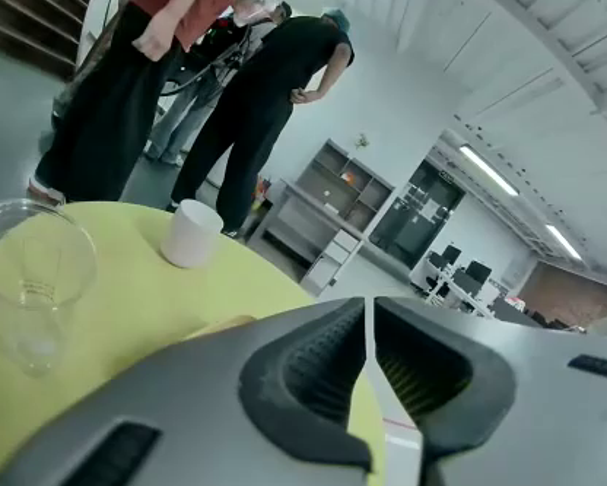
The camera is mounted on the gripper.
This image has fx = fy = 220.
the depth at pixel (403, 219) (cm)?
The camera is 365.7 cm from pixel (403, 219).
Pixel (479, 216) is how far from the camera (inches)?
About 126.3 in.
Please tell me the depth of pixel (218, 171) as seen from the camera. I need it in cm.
Looks like 194.0 cm.
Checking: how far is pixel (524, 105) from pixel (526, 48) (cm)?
Roughly 71.5 cm in a straight line.
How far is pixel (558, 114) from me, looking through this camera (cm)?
Somewhere near 92.0 cm.
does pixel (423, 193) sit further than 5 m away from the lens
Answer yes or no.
no
